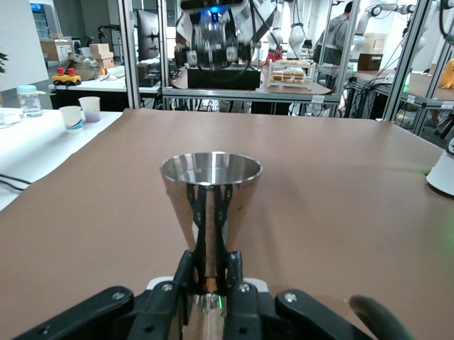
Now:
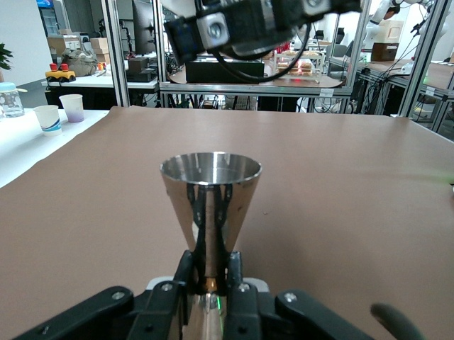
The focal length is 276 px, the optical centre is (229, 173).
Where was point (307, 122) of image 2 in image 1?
[301, 124]
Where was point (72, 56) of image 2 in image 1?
[77, 61]
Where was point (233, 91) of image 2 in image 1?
[232, 96]
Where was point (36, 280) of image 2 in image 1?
[99, 241]
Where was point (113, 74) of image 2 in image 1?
[126, 79]
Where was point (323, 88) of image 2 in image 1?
[315, 95]
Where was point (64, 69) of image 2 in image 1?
[70, 73]
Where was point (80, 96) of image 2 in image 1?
[97, 98]
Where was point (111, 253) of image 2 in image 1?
[154, 224]
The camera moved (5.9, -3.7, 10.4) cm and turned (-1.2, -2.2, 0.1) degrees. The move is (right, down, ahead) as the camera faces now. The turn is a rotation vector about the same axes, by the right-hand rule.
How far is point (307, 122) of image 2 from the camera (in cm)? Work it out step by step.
In image 1: (301, 124)
Lens distortion: small
With the camera's turn undone = (301, 124) rotated by (1.2, 2.2, -0.1) degrees = (313, 117)
Shift in x = 313 - 307 = 6 px, too small to triangulate
Depth by eye ~ 101.8 cm
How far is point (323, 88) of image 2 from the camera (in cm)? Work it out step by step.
In image 1: (315, 95)
Lens distortion: small
With the camera's turn undone = (315, 95) rotated by (1.2, 2.2, -0.1) degrees = (327, 88)
Shift in x = 327 - 323 = 4 px, too small to triangulate
Depth by eye ~ 168.4 cm
